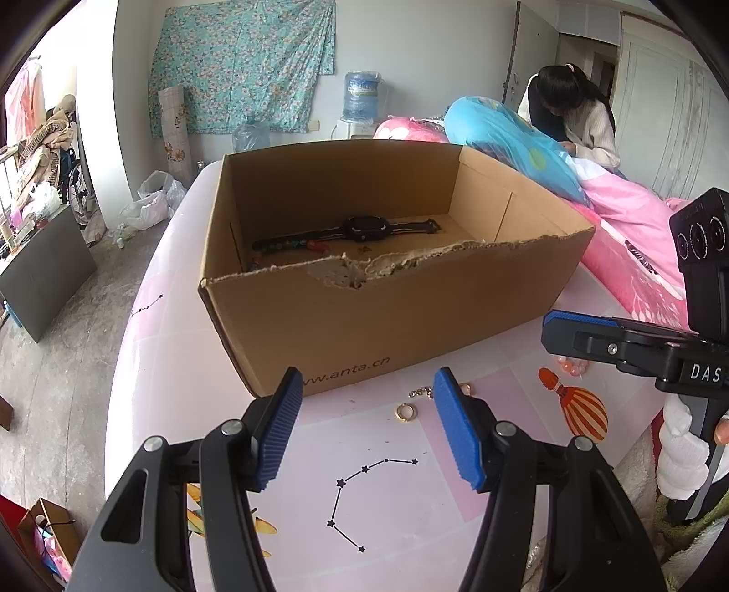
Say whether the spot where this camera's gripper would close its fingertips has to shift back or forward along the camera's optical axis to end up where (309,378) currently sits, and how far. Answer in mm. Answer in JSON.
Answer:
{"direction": "forward", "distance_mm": 38}

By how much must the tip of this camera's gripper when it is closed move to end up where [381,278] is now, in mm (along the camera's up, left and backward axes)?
(48, -8, 5)

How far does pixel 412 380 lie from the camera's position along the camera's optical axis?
0.657 feet

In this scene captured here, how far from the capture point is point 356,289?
125mm

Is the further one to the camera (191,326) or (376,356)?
(191,326)

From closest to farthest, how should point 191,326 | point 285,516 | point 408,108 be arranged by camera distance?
1. point 285,516
2. point 191,326
3. point 408,108

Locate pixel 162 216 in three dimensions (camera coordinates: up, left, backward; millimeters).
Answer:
(517, 1154, -1230)

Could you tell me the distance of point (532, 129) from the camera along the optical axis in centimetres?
64.3

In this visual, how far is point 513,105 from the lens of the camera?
1.85 meters

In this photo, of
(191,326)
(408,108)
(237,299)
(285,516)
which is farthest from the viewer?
(408,108)

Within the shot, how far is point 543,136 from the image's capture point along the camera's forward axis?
60.0cm

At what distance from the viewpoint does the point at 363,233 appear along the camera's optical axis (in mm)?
310

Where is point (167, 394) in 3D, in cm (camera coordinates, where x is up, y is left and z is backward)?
(-6.7, 15.1, -16.8)

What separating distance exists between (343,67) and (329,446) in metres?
2.28

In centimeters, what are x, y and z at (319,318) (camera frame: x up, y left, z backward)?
(-0.6, 2.2, -13.1)

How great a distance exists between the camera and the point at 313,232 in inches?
12.55

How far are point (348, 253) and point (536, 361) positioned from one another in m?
0.22

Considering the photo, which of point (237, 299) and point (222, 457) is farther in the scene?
point (237, 299)

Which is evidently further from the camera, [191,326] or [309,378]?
[191,326]

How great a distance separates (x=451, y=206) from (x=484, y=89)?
245.0 cm

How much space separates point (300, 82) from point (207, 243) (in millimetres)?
2135

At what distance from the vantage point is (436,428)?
0.572 ft

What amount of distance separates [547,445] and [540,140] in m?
0.78

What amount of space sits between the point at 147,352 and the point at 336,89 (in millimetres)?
2189

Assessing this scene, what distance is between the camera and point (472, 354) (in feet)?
0.72

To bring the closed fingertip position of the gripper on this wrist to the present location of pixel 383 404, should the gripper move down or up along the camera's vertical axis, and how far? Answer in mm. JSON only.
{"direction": "down", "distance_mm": 33}

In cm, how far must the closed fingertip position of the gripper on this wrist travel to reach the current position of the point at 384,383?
7.1
